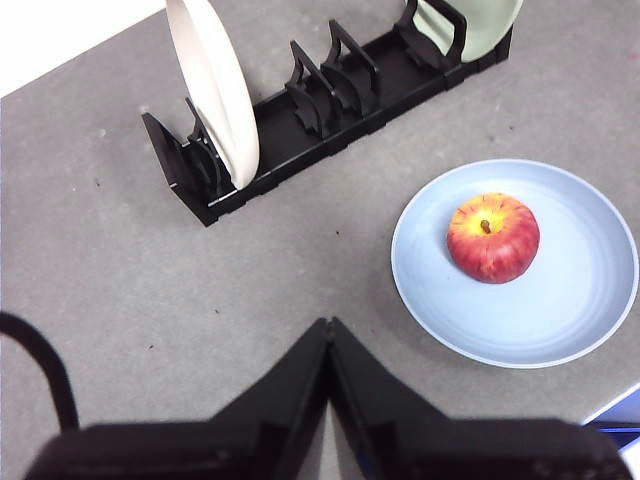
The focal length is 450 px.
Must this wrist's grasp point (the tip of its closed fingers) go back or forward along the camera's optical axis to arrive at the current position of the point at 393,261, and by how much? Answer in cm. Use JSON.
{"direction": "forward", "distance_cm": 29.7}

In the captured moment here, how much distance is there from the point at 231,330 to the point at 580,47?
1.610ft

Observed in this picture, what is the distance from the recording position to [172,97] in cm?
63.6

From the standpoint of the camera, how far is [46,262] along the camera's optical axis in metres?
0.542

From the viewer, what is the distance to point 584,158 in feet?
1.466

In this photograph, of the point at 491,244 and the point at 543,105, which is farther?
the point at 543,105

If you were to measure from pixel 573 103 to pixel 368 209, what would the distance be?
0.795ft

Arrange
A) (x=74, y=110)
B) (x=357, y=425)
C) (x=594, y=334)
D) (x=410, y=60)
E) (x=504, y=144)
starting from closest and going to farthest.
(x=357, y=425), (x=594, y=334), (x=504, y=144), (x=410, y=60), (x=74, y=110)

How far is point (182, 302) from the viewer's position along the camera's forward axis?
475mm

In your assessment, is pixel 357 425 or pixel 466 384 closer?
pixel 357 425

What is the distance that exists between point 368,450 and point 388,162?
449 mm

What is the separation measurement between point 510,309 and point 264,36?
0.501 m

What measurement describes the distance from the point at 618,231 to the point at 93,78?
72.0 centimetres

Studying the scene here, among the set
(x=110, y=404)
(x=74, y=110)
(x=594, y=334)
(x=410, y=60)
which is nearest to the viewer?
(x=594, y=334)

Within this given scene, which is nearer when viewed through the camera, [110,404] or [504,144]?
[110,404]

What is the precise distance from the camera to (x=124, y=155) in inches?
23.64

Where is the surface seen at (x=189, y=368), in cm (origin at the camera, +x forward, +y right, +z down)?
(43.9, -13.3, 12.3)

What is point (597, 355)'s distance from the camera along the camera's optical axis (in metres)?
0.364

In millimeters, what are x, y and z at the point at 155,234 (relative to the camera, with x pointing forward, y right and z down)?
(526, -199, -7)

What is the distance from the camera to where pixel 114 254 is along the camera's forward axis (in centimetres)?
52.5

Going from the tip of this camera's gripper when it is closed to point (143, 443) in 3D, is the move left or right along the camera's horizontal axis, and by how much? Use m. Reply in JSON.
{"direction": "left", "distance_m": 0.023}

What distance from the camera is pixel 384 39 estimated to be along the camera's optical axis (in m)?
0.567

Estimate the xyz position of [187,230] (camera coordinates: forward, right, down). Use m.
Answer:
(0.518, -0.159, -0.012)

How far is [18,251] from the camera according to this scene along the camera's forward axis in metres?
0.561

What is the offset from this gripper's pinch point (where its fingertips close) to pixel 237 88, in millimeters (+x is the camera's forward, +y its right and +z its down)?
(248, -74, -154)

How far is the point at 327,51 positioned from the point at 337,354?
1.890 ft

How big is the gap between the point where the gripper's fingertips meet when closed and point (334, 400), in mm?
16
